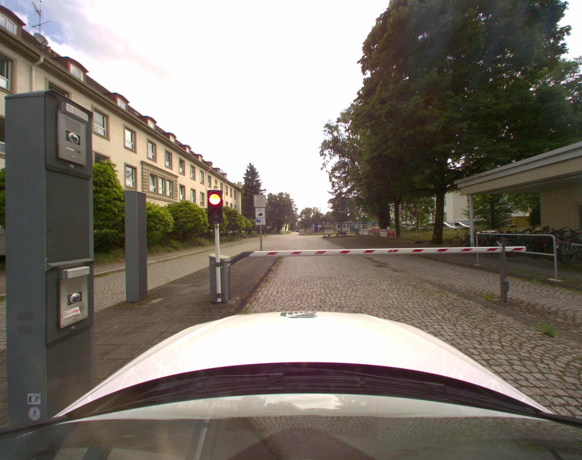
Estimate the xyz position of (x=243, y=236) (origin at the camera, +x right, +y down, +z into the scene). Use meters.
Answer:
(-9.26, 1.22, 44.10)

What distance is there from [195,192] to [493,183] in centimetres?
3324

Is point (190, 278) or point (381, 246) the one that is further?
point (381, 246)

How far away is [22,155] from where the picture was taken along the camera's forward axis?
1.34 m

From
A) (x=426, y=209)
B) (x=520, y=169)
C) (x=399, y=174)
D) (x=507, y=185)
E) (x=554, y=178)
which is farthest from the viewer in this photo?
(x=426, y=209)

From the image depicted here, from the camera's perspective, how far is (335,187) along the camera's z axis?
46299mm

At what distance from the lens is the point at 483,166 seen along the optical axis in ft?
40.0

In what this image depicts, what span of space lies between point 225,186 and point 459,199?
170ft

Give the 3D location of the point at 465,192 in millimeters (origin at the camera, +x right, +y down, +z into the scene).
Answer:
(9214, -1958, 11503)

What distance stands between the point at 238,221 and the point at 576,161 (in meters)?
30.9

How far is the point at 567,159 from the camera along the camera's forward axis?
275 inches

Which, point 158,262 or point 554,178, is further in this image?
point 158,262

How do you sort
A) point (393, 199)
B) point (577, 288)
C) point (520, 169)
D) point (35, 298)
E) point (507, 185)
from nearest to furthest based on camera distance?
point (577, 288) → point (35, 298) → point (520, 169) → point (507, 185) → point (393, 199)

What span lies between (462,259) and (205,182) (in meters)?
36.0

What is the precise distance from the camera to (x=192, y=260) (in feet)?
42.1

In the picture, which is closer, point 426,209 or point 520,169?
point 520,169

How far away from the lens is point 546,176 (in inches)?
299

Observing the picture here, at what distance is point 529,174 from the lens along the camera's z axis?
26.9ft

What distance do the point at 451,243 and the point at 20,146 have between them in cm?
2075

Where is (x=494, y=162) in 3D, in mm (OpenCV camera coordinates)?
(13245, -4325, 14098)

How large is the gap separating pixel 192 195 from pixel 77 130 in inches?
1379

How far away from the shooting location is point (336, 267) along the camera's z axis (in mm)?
9189

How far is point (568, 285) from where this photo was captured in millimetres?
5089
